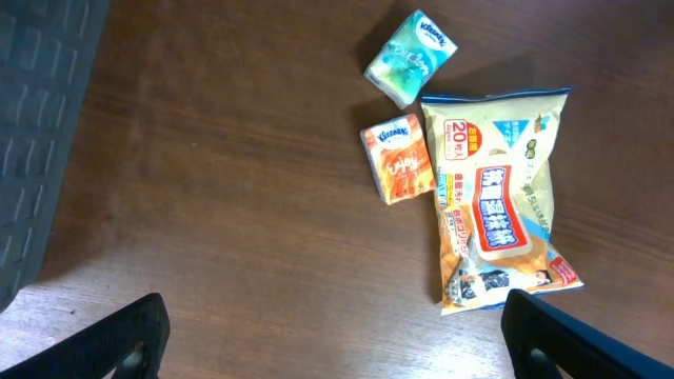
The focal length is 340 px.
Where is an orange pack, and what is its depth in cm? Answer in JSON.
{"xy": [394, 142], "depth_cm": 31.1}
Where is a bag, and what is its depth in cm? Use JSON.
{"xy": [492, 133], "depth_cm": 31.9}
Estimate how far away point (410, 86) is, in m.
0.310
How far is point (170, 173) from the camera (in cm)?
32.2
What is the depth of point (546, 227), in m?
0.337
